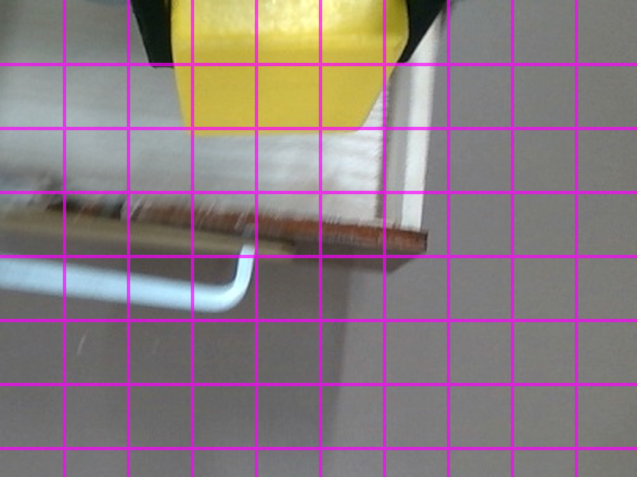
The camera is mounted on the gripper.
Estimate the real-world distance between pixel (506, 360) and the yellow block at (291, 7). 38.7 centimeters.
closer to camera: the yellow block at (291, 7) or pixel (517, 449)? The yellow block at (291, 7).
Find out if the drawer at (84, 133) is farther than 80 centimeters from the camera No.
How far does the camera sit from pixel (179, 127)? 35.9 centimeters.
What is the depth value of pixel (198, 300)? 30.9 centimeters.
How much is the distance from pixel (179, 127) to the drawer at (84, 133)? 5.7 centimeters.
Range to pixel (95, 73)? 36.3 centimeters.
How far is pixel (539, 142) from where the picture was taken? 50.6 centimeters.
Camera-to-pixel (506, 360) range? 45.9 centimeters.
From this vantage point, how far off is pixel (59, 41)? 36.7 centimeters.
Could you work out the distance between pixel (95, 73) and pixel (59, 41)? 3.3 centimeters.
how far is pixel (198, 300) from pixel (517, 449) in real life 26.7 centimeters.
